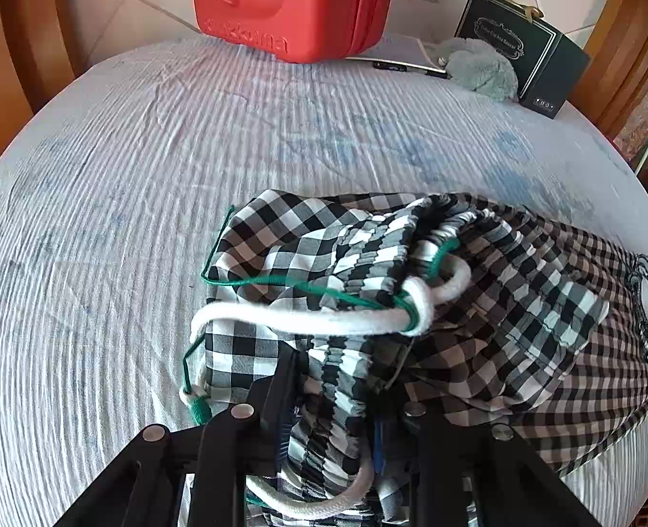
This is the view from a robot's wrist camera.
[request] how far away is the dark gift box at <524, 60> from the camera in this shot
[reply] 34.9 centimeters.
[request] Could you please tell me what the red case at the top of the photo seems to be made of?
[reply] It seems to be made of hard plastic.
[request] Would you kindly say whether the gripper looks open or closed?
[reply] The gripper looks open, with its two jaws spread apart.
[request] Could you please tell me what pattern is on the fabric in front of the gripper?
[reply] The fabric has a black-and-white checked pattern.
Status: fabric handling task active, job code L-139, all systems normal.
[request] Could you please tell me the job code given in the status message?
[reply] L-139
[request] Which of the thick white drawstring at <309, 321> or the pale striped sheet at <112, 194> is the shorter distance from the camera?
[reply] The thick white drawstring.
